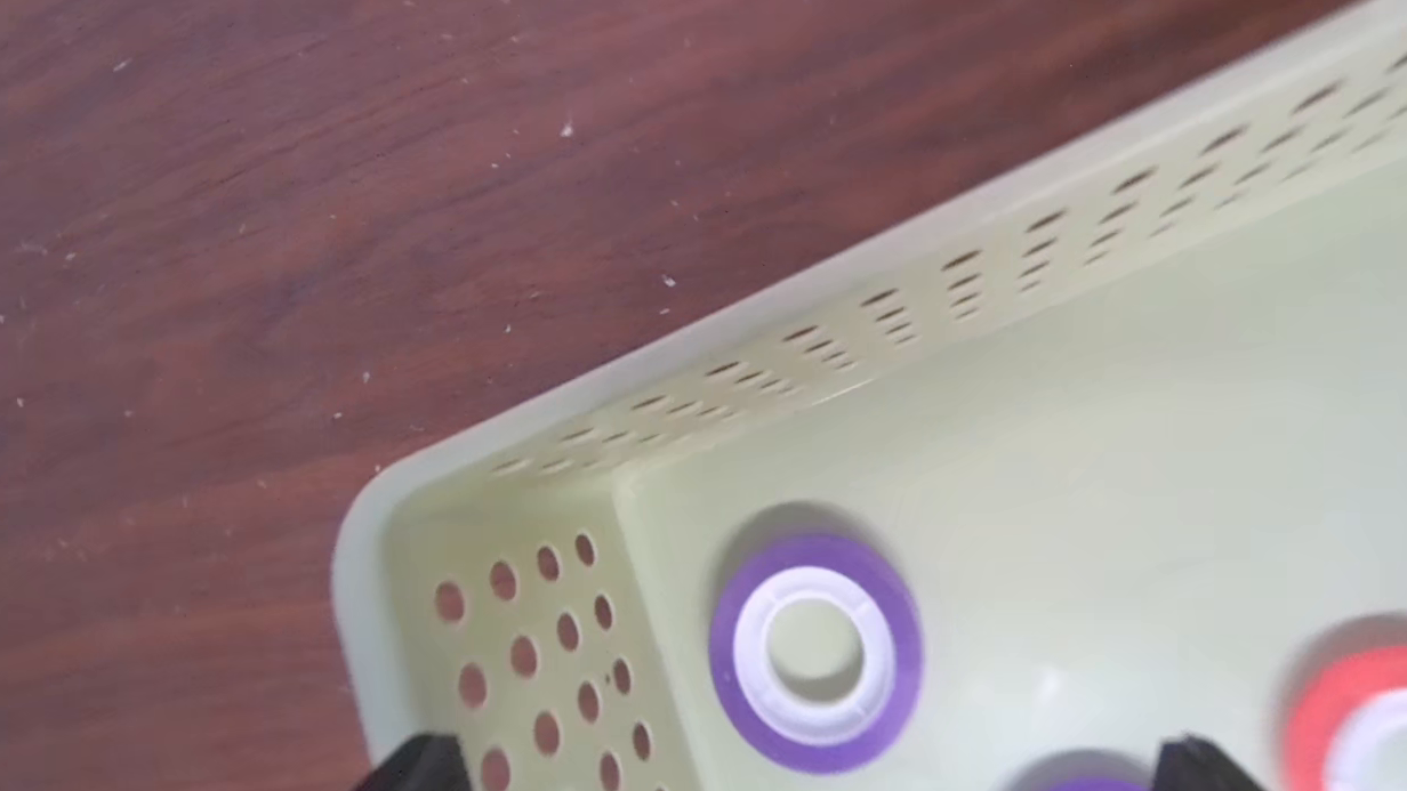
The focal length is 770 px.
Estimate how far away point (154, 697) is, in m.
0.235
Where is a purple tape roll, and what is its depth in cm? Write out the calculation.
Position in the image: (807, 566)
Edges: (709, 654), (923, 654)
Span in the image = 923 - 709 = 214 px
True span: about 5.2 cm
Depth = focal length * true span / span in the image = 770 * 5.2 / 214 = 18.7 cm
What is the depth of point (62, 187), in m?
0.264
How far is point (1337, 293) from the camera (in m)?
0.180
